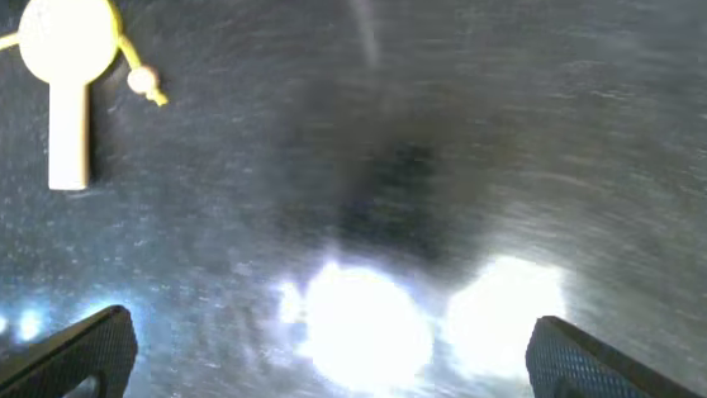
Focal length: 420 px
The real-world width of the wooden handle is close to 0.016 m.
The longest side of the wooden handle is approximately 0.049 m.
